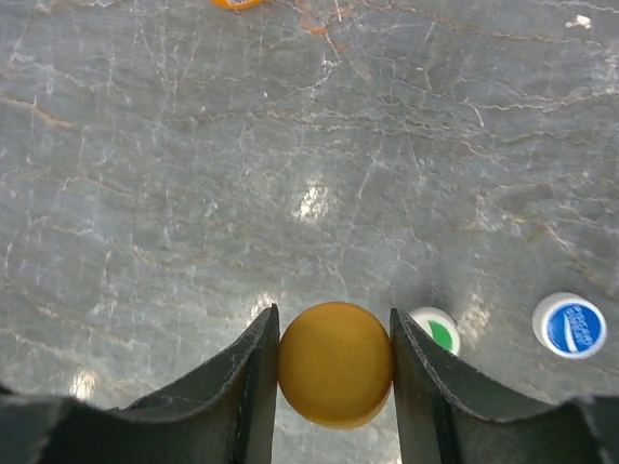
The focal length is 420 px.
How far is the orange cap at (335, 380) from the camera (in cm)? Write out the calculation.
Physical size ≈ 3.9 cm
Endpoints: (335, 302), (335, 428)
Size in pixels = 428 - 302 = 126 px
Distance = focal length · physical size / size in pixels = 420 · 3.9 / 126 = 13.0 cm
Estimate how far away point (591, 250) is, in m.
0.212
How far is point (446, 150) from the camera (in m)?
0.223
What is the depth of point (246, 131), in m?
0.245
